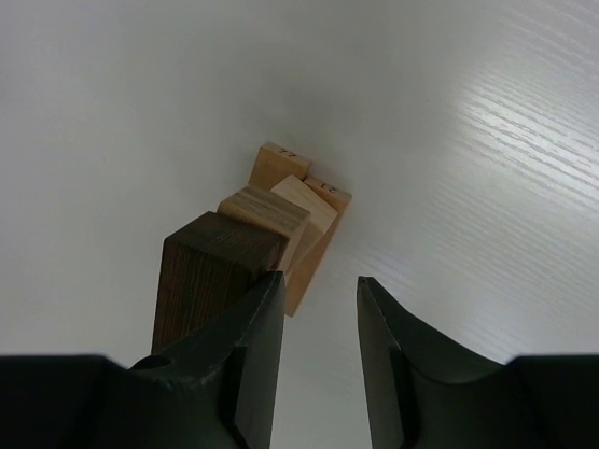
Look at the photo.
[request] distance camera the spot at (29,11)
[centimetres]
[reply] 23.3 centimeters.
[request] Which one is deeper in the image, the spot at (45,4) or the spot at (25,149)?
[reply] The spot at (25,149).
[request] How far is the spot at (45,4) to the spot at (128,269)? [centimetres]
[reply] 15.4 centimeters.
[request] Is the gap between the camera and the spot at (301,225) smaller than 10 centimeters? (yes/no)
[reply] No.
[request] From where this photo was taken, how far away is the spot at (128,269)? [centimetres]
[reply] 27.4 centimeters.
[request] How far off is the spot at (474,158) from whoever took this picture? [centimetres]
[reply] 19.5 centimeters.
